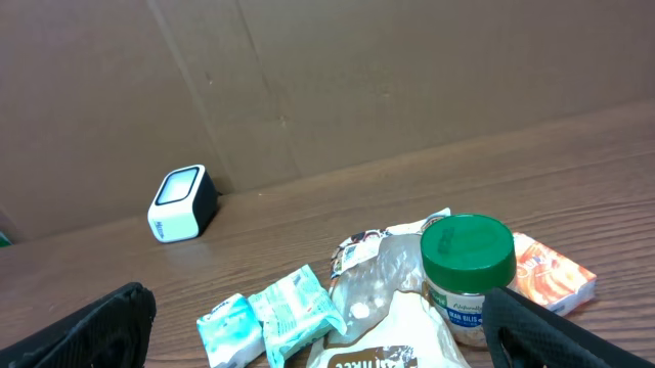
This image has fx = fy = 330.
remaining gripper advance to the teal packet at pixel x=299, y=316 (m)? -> approximately 0.151 m
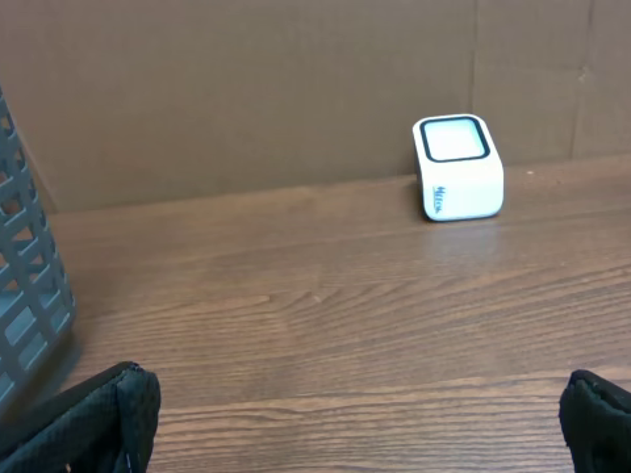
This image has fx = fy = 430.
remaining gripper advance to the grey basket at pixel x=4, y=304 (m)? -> approximately 0.155 m
